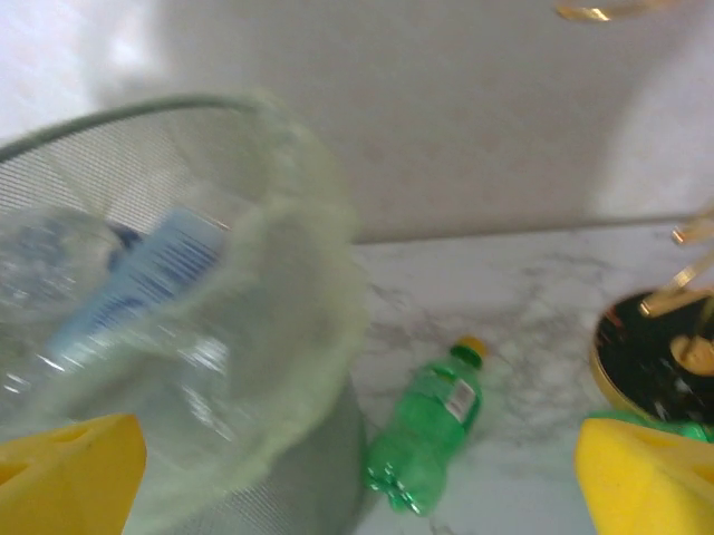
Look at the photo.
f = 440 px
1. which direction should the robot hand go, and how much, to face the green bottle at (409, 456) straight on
right 3.6 cm, down 17.8 cm
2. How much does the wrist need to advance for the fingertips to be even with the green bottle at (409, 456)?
15.9 cm
